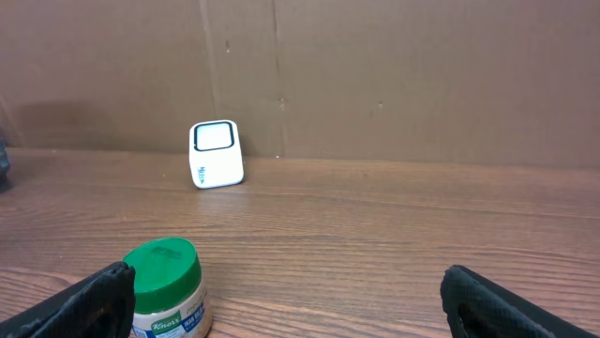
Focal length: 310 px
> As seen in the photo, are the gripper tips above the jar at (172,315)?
Yes.
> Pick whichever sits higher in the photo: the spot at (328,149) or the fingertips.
The spot at (328,149) is higher in the photo.
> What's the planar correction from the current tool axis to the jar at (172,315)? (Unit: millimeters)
The gripper should go 101 millimeters left and 137 millimeters down.
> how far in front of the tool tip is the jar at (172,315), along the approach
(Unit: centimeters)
About 9.8 centimeters along the axis.
